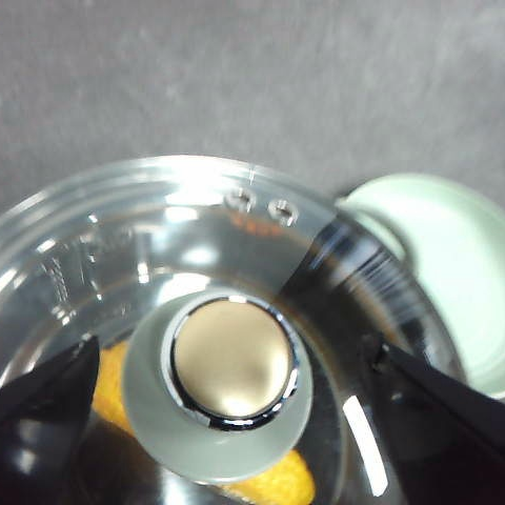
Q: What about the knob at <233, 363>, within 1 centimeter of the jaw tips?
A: No.
